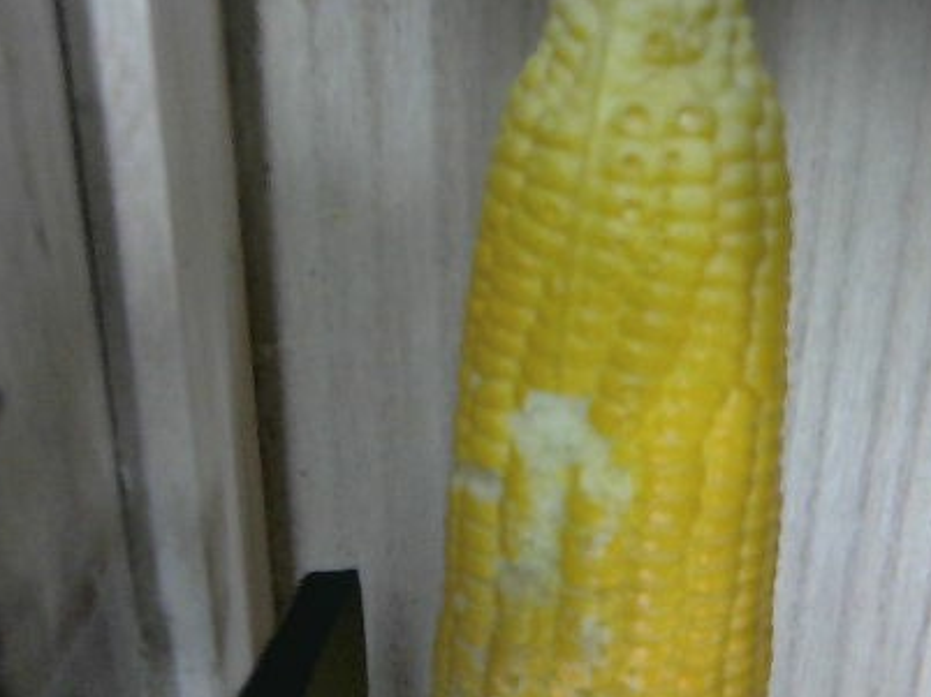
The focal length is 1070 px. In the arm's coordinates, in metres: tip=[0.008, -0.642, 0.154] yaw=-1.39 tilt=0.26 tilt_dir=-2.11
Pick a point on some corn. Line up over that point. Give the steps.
Corn: at (617, 385)
Spot straight below the gripper: (641, 495)
Offset right in the picture: about -0.017 m
Offset up in the picture: about 0.053 m
Picture right, in the arm's axes = (cos(yaw), sin(yaw)) = (cos(-1.39), sin(-1.39)) = (0.180, -0.984)
Picture up, in the arm's axes = (-sin(yaw), cos(yaw)) = (0.984, 0.180)
Move = offset right * picture right + offset up * picture up = -0.017 * (0.180, -0.984) + 0.053 * (0.984, 0.180) = (0.049, 0.026) m
New position = tip + move = (0.008, -0.642) + (0.049, 0.026) = (0.057, -0.616) m
Length of the move = sqrt(0.049^2 + 0.026^2) = 0.055 m
Lined up before moving (within 0.02 m)? 0.055 >= 0.02, so no
